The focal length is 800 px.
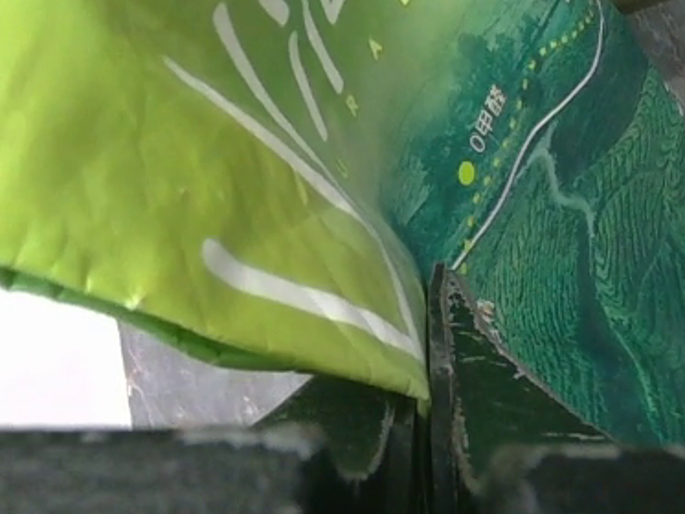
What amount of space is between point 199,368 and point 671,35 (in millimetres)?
374

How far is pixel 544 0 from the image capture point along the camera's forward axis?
0.575ft

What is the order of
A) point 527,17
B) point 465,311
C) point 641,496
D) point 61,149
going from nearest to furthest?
point 641,496, point 61,149, point 465,311, point 527,17

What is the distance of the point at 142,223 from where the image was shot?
0.073m

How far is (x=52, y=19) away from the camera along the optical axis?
7.0 cm

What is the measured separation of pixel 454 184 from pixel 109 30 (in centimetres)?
8.8

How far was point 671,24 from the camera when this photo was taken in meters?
0.286

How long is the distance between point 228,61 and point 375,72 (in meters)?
0.046

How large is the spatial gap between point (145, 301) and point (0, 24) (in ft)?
0.085

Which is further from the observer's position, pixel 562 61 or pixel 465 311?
pixel 562 61

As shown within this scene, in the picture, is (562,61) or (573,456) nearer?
(573,456)

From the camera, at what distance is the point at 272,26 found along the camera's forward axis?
103 mm

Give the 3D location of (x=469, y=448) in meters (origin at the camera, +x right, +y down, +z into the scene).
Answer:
(0.012, 0.017, 0.072)

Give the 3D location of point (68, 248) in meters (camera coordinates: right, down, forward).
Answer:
(-0.022, -0.001, 0.067)

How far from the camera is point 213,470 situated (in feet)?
0.113

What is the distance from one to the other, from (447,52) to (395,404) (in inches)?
3.34

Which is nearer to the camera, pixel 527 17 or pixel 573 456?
pixel 573 456

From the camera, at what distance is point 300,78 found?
110 millimetres

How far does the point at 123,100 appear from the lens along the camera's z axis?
0.074 meters

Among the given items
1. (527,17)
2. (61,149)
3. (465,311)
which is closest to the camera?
(61,149)

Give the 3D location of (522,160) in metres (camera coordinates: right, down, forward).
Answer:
(0.039, -0.021, 0.167)

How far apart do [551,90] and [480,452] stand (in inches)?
4.88

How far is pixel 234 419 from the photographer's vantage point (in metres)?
0.523
